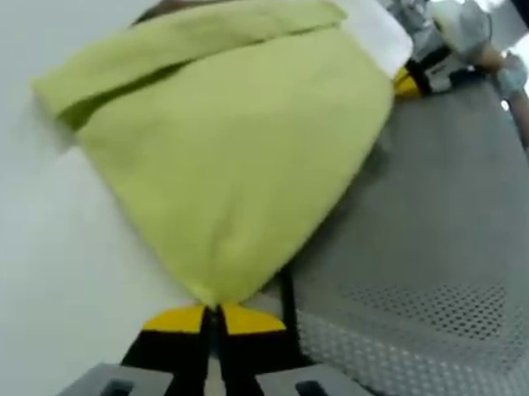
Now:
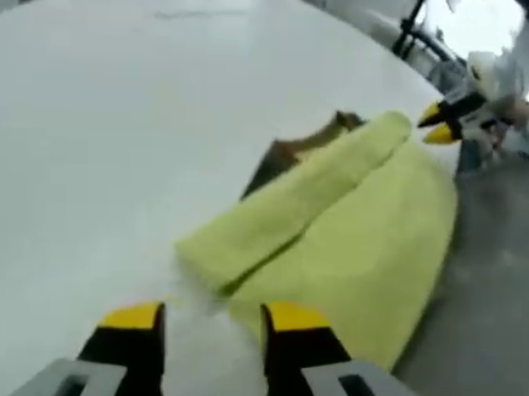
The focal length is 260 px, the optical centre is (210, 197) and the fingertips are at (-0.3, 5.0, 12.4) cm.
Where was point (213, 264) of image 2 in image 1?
[56, 91]
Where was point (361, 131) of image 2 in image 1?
[275, 0]
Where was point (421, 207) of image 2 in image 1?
[345, 80]
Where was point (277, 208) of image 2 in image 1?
[145, 43]
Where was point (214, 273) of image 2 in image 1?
[55, 100]
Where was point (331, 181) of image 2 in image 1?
[222, 30]
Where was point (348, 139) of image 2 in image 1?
[255, 1]
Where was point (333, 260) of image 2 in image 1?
[210, 96]
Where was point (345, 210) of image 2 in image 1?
[237, 56]
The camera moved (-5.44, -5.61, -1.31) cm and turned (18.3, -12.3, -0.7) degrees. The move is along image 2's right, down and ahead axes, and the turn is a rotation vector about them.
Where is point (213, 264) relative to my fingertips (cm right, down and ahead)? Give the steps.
Match in image 1: (56, 91)
Lens distortion: too large to triangulate
Depth by eye ≈ 15.5 cm
Right of the camera = (x − centre x) × depth ÷ focal length = (213 − 210) × 15.5 ÷ 260 = 0.2 cm
Down from the camera = (y − centre y) × depth ÷ focal length = (264 − 197) × 15.5 ÷ 260 = 4.0 cm
From the fingertips = (right, down, depth) − fingertips = (0.2, 4.0, 15.5) − (-0.3, 5.0, 12.4) = (0.5, -1.0, 3.1) cm
Between the fingers? no
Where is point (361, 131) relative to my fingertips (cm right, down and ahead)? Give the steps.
Match in image 1: (275, 0)
Lens distortion: too large to triangulate
Depth by eye ≈ 25.6 cm
Right of the camera ≈ 17.4 cm
Down from the camera ≈ -7.5 cm
From the fingertips = (right, down, depth) − fingertips = (17.4, -7.5, 25.6) − (-0.3, 5.0, 12.4) = (17.7, -12.5, 13.2) cm
Between the fingers? no
